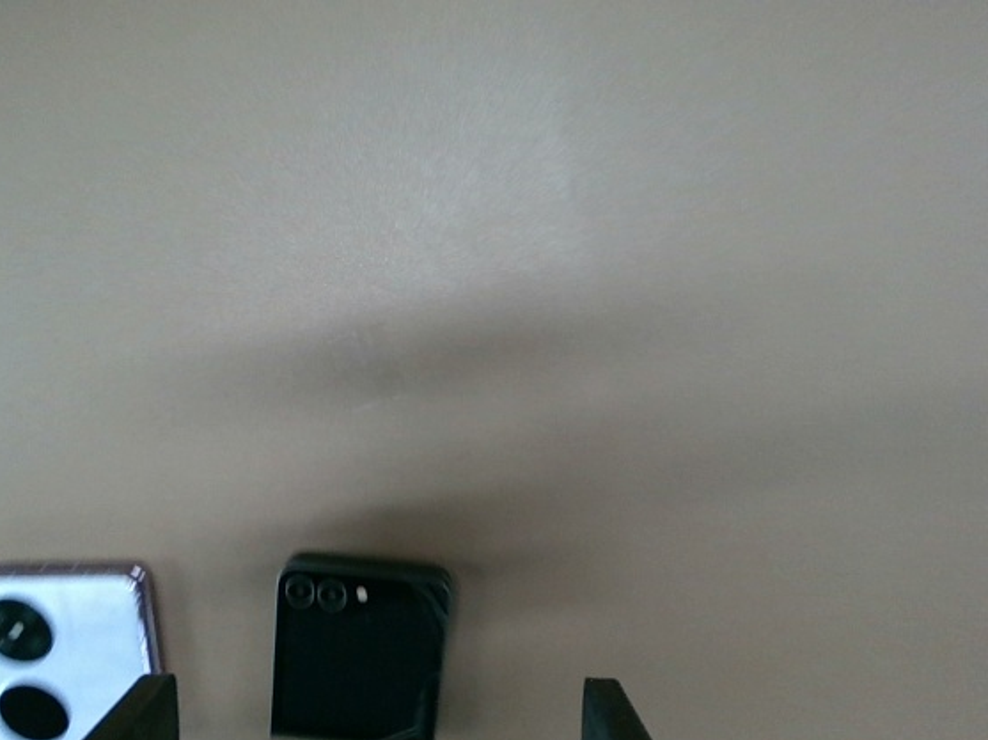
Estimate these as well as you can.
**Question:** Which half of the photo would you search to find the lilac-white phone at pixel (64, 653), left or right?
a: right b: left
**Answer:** b

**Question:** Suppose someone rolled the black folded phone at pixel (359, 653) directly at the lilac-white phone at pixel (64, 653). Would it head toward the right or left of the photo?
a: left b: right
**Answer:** a

